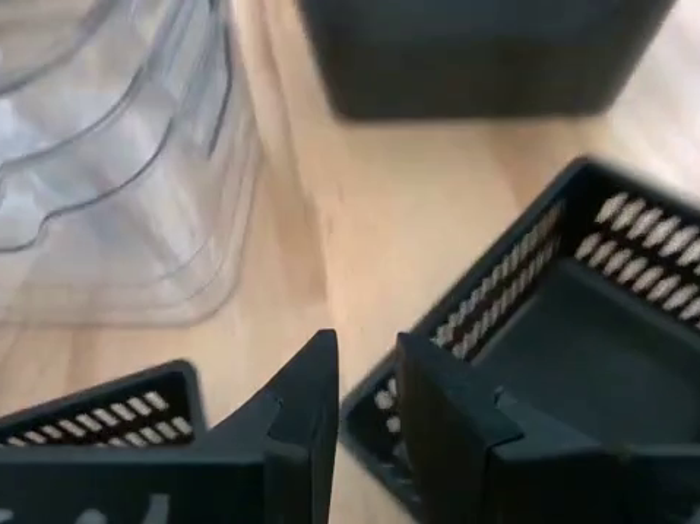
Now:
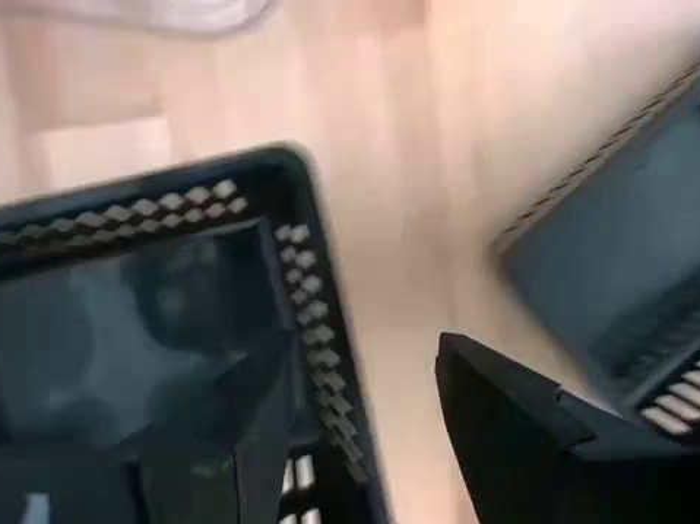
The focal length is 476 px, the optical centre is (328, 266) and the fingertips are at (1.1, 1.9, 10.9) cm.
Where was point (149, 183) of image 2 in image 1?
[97, 390]
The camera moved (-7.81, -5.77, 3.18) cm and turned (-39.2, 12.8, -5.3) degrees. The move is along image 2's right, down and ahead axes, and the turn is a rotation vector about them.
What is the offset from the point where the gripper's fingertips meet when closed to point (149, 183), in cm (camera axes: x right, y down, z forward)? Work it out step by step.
In image 1: (97, 390)
Lens distortion: small
Without the rotation = (97, 390) rotated by (39.2, -12.8, 5.3) degrees = (-81, 4)
Shift in x = -81 - 149 = -230 px
Pixels from centre = -81 - 328 = -409 px
Depth = (focal length * move right - pixels from centre * move ahead) / shift = (476 * (-7.81) - (-409) * 3.18) / (-230) = (-3717.56 - (-1300.62)) / (-230) = -2416.94 / (-230) = 10.5 cm
Right of the camera = (x - centre x) * depth / focal length = (149 - 328) * 10.5 / 476 = -3.9 cm
Down from the camera = (y - centre y) * depth / focal length = (183 - 266) * 10.5 / 476 = -1.8 cm
From the fingertips = (right, down, depth) - fingertips = (-3.9, -1.8, 10.5) - (1.1, 1.9, 10.9) = (-5.0, -3.7, -0.4) cm
Between the fingers? no
